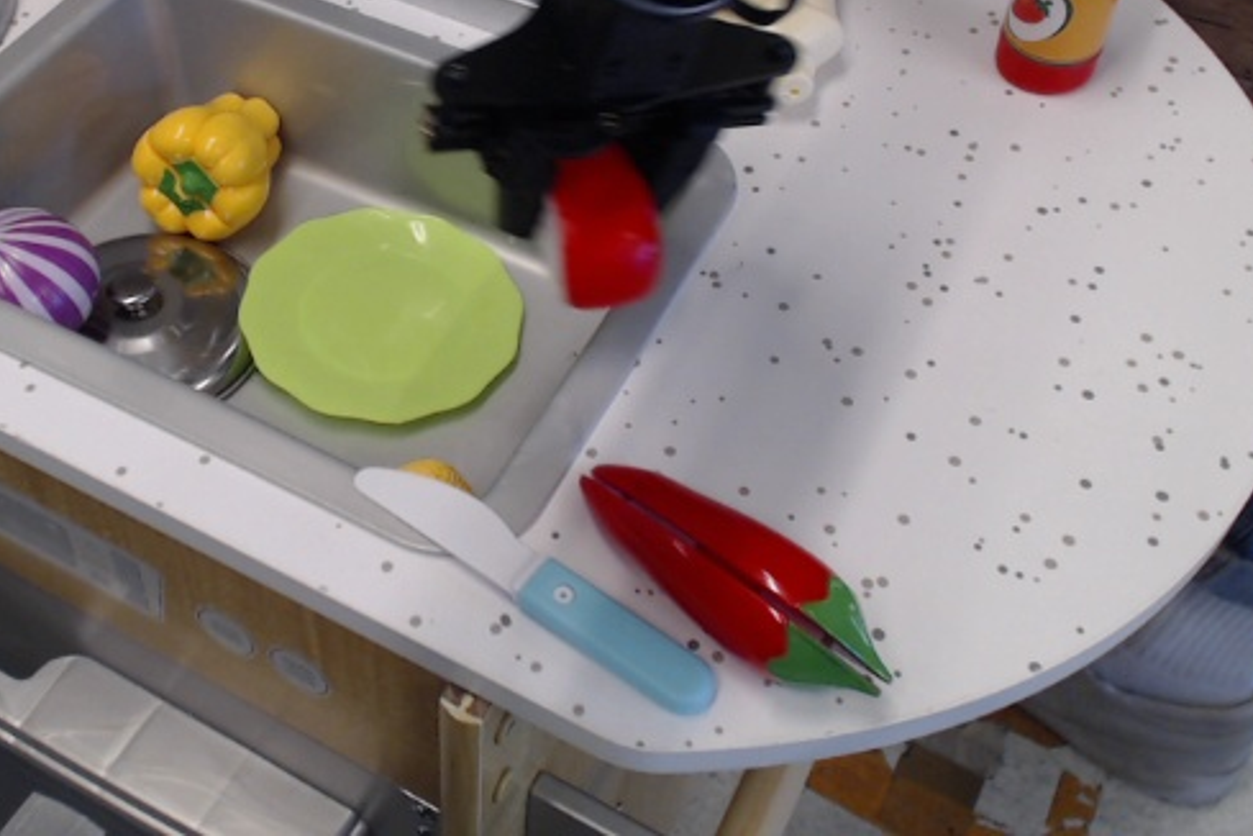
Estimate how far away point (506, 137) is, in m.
0.42
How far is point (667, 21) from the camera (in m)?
0.37
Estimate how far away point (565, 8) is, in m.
0.41
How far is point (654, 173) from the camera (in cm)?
44.5
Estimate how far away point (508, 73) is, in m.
0.40
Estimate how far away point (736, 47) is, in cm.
42.2
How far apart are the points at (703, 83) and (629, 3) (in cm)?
5.5
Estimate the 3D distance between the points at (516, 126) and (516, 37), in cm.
2.4
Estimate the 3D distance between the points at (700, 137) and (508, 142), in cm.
5.4
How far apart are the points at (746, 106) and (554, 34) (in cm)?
6.2
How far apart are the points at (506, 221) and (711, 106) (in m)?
0.07
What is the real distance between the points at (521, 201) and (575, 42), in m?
0.05
